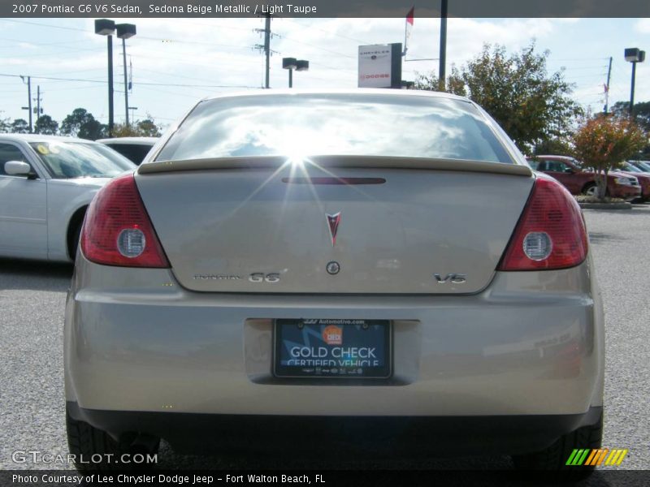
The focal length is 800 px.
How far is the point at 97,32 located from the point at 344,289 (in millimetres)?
29713

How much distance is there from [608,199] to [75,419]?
2509 centimetres

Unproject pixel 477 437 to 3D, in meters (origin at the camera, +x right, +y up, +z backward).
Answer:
(0.47, -0.61, -2.50)

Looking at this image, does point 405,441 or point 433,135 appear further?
point 433,135

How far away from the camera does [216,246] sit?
2.54 meters

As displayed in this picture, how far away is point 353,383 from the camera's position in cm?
243

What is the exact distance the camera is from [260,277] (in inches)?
98.4

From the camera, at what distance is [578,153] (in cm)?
2423

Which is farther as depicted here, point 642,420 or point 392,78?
point 392,78

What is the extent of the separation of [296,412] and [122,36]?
102 ft

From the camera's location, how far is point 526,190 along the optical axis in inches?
102

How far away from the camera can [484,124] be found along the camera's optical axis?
10.5 ft

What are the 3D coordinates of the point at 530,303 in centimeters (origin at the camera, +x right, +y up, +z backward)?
(64, -19, -249)

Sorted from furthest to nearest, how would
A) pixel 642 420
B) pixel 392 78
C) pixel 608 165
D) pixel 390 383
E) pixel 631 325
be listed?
pixel 392 78 → pixel 608 165 → pixel 631 325 → pixel 642 420 → pixel 390 383

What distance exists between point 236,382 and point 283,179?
650 millimetres

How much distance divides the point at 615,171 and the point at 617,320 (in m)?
23.2

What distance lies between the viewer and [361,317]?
2449mm

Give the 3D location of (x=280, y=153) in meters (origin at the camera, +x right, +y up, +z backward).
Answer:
(-0.15, 0.31, -2.73)

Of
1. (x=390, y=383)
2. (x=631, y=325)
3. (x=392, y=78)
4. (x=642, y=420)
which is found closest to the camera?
(x=390, y=383)

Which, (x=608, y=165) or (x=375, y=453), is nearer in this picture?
(x=375, y=453)

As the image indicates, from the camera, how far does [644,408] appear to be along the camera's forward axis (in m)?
4.00

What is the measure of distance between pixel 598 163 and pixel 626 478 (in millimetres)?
22535

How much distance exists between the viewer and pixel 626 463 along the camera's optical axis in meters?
3.24
